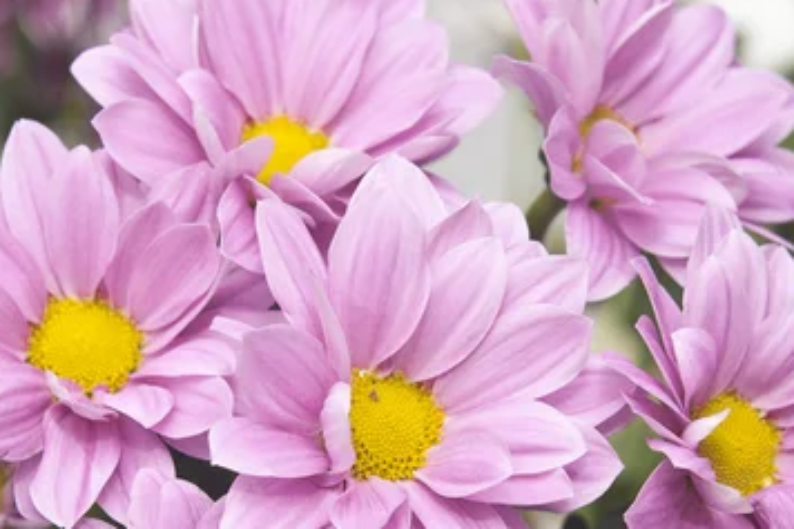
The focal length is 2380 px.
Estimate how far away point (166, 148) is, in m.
0.355
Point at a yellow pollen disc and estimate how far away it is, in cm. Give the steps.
Pixel: (85, 344)
Opposite edges: (32, 331), (141, 360)
Size in pixels = sqrt((141 - 32)^2 + (360 - 331)^2) = 113 px
Real size: about 1.7 cm
Depth = focal length * real size / size in pixels = 2380 * 1.7 / 113 = 35.8 cm
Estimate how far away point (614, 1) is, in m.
0.373
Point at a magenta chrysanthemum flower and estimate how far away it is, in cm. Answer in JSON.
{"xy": [418, 405], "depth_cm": 35.0}
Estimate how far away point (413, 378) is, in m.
0.353
